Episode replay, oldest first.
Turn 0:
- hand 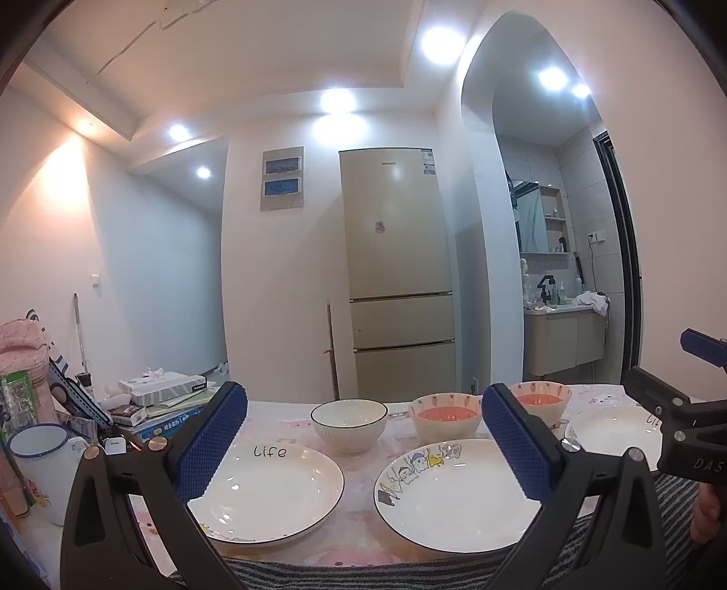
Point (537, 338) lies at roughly 1.5 m from the camera.
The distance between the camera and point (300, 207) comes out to 1.8 m.
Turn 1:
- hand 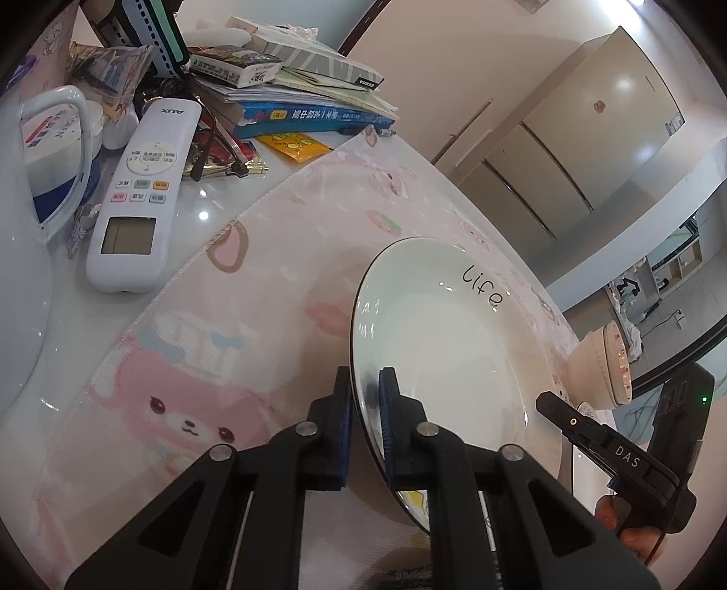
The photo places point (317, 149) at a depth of 0.2 m.
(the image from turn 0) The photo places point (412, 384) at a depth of 1.4 m.
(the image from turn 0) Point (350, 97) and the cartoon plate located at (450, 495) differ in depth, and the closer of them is the cartoon plate located at (450, 495).
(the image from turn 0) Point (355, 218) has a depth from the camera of 1.4 m.
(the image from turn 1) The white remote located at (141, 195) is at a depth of 0.1 m.
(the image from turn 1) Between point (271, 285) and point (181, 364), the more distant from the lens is point (271, 285).
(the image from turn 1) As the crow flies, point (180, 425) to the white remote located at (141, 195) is 0.1 m.
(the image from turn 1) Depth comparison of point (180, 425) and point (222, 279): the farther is point (222, 279).
